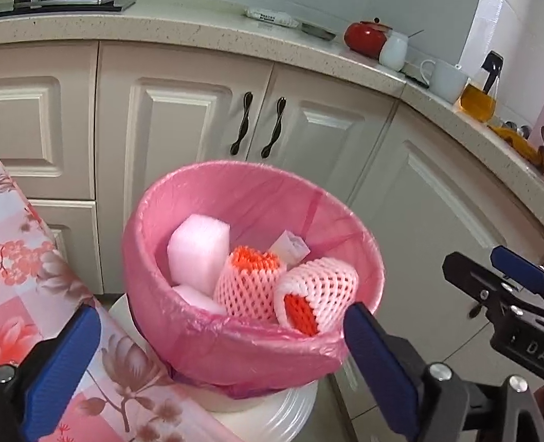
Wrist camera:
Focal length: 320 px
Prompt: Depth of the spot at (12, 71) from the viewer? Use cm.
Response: 33.9

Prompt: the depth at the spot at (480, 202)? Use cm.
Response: 45.6

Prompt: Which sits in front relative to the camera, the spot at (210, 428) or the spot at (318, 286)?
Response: spot at (210, 428)

